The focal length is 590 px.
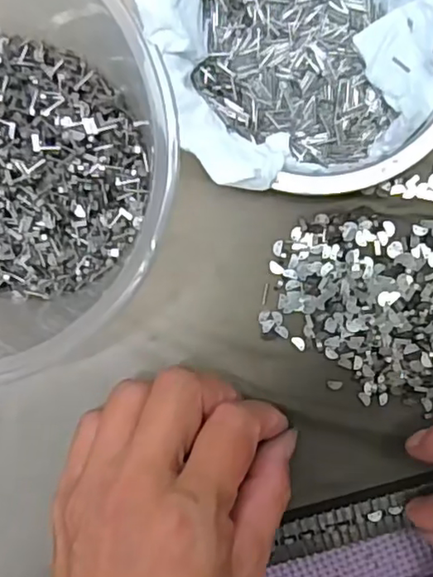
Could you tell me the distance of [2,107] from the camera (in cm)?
23.7

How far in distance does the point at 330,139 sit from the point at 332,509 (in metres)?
0.154

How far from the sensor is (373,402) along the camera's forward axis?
0.246m

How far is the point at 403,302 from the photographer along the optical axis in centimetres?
23.9

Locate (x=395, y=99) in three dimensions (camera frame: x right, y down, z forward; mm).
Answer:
(70, -73, 228)

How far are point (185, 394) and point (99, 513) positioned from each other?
4.8 cm

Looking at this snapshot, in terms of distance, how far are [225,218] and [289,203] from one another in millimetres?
27

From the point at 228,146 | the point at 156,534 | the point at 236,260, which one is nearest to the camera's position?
the point at 156,534

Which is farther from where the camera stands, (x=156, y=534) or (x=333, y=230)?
(x=333, y=230)

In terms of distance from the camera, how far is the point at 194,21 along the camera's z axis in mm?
228

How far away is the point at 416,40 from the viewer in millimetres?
233

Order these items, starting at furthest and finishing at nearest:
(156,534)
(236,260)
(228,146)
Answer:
1. (236,260)
2. (228,146)
3. (156,534)

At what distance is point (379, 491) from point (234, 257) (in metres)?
0.116

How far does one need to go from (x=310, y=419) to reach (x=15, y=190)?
0.491 feet

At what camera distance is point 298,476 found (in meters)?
0.250

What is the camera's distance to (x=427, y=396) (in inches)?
9.57

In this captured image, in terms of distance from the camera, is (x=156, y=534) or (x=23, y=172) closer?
(x=156, y=534)

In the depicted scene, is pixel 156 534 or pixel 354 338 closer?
pixel 156 534

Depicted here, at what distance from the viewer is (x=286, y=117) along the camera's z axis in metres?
0.244

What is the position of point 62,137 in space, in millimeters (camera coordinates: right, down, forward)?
(-58, -57, 237)

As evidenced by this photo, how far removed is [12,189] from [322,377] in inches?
5.65

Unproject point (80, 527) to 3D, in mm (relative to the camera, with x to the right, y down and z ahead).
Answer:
(-45, 81, 201)

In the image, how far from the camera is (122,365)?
25.0 cm
